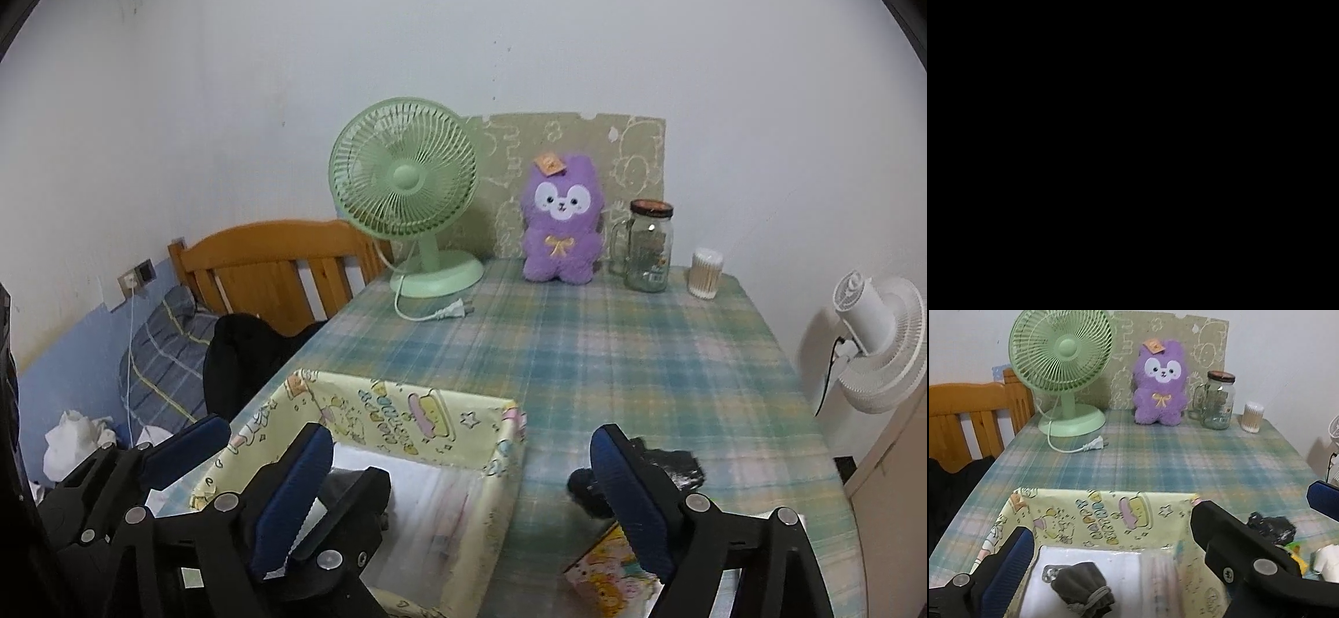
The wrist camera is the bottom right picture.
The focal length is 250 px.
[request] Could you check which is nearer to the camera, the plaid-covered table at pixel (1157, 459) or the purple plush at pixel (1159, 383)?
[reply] the plaid-covered table
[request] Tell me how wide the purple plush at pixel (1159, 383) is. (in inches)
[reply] 5.4 inches
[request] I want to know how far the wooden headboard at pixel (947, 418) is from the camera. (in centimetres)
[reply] 69.1 centimetres
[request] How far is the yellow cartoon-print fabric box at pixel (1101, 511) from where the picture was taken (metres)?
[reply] 0.249 metres
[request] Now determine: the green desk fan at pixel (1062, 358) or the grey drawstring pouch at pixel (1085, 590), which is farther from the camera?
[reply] the green desk fan
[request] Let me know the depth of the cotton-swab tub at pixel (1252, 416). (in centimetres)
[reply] 56.3 centimetres
